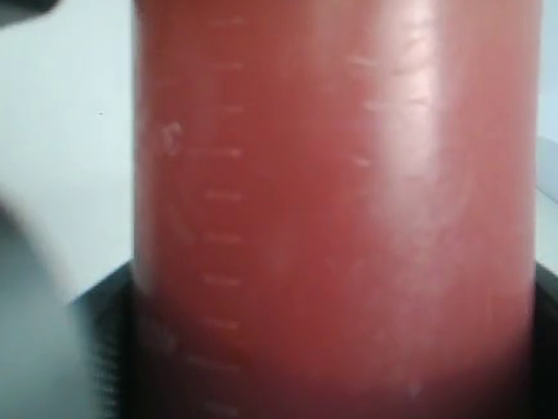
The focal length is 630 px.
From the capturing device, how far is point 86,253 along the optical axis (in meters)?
0.377

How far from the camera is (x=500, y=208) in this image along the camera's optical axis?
8.6 cm

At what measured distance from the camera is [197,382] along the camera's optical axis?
0.083m

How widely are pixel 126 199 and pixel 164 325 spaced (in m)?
0.341

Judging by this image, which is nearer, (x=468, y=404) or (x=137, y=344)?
(x=468, y=404)

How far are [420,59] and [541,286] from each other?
4.3 centimetres

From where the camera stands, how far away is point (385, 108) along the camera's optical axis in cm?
7.6

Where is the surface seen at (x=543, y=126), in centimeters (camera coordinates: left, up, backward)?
(-18.6, 5.8, -43.5)

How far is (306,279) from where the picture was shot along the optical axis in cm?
7.9

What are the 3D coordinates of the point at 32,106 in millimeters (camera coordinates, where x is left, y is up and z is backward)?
(180, 76, -477)

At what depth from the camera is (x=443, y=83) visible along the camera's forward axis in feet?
0.255

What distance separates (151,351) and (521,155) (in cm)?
5.8

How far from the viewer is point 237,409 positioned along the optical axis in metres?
0.068

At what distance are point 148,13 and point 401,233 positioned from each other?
45 millimetres

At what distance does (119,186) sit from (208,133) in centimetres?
35.8

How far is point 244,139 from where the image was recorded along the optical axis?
0.257 ft

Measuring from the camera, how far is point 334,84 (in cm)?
7.5

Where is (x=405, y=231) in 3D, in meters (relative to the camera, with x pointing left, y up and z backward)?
(-0.016, -0.003, -0.079)

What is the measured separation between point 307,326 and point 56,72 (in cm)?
49.0
